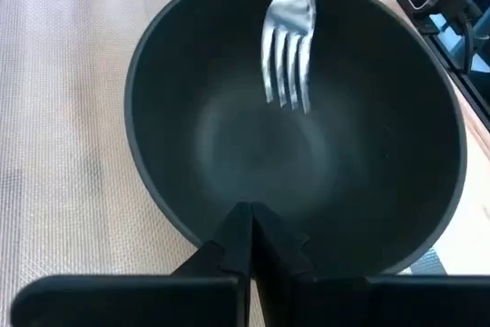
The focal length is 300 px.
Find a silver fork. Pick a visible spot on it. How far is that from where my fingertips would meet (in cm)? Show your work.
Where the fingertips would meet: at (251, 218), depth ≈ 11.0 cm
Silver fork: at (289, 18), depth ≈ 16.3 cm
Forward = object depth − fingertip depth = 16.3 − 11.0 = 5.3 cm
Right of the fingertips ≈ 2.6 cm
Down from the fingertips ≈ -10.2 cm
Distance = √(forward² + right² + down²) = √(5.3² + 2.6² + (-10.2)²) = 11.8 cm
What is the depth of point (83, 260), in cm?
15.4
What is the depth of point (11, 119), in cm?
18.1
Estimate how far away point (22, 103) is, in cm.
18.7
